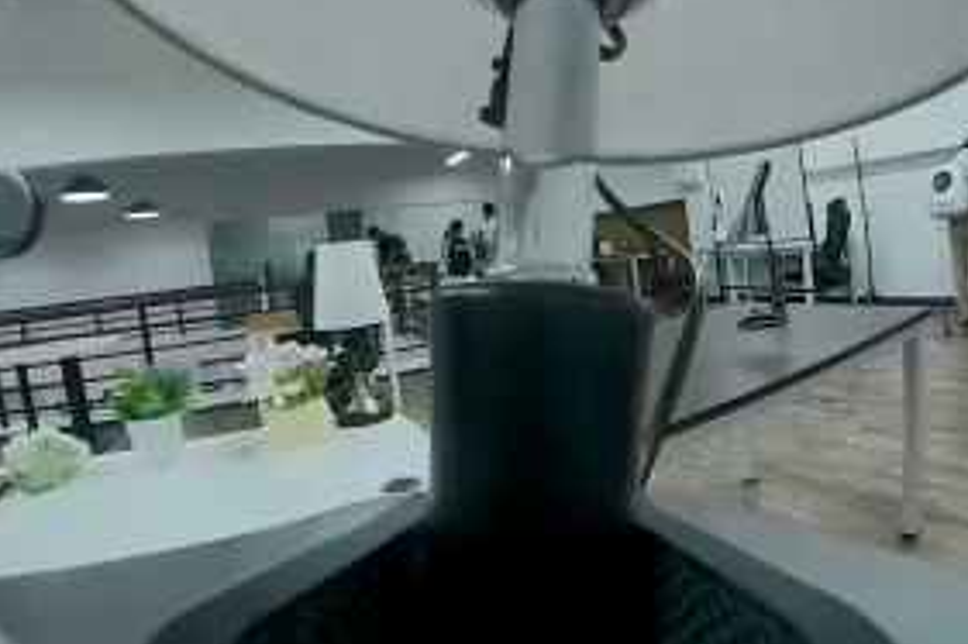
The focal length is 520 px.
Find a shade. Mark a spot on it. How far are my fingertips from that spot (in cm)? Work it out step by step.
Where the fingertips would meet: pixel (504, 496), depth ≈ 10.7 cm
Shade: pixel (349, 291), depth ≈ 98.1 cm
Forward = object depth - fingertip depth = 98.1 - 10.7 = 87.4 cm
Right of the fingertips ≈ -35.8 cm
Down from the fingertips ≈ 2.6 cm
Straight-line distance = sqrt(forward^2 + right^2 + down^2) = sqrt(87.4^2 + (-35.8)^2 + 2.6^2) = 94.5 cm
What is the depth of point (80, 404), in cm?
255.7
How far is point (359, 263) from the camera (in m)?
1.01
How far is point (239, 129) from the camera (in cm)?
378.9
